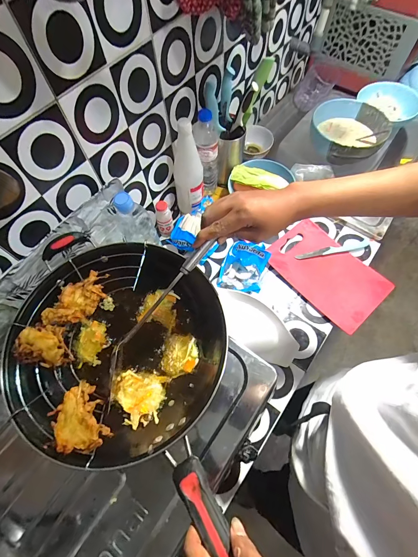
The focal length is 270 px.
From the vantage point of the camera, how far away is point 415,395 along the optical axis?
0.274m

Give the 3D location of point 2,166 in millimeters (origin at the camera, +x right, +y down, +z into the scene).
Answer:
(-278, -151, 368)

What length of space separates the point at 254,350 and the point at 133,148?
0.480 m

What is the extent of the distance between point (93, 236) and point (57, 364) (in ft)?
0.953

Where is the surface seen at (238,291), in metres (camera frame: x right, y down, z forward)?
(0.069, 0.031, 0.650)

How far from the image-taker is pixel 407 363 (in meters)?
0.379

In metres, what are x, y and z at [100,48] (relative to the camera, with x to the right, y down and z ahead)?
(-0.153, -0.325, 0.387)

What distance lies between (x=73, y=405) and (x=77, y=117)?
0.411m

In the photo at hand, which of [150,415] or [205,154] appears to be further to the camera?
[205,154]

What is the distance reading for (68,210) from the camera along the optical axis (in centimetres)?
49.1

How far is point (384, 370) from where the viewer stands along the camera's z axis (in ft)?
1.263

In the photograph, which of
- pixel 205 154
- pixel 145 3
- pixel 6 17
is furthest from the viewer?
pixel 205 154

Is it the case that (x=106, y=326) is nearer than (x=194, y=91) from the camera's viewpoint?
Yes

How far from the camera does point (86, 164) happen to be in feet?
1.556

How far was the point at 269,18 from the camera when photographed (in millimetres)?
452

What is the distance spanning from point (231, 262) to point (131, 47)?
44.9 cm

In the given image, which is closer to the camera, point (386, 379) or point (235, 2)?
point (386, 379)

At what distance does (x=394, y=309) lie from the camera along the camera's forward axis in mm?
1551

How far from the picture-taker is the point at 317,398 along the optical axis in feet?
1.703

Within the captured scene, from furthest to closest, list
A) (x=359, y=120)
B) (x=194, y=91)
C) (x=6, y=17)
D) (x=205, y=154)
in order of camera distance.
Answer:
(x=359, y=120) > (x=205, y=154) > (x=194, y=91) > (x=6, y=17)

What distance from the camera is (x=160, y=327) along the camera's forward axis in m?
0.472

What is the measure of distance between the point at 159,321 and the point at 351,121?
31.88 inches

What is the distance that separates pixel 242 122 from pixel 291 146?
238 mm
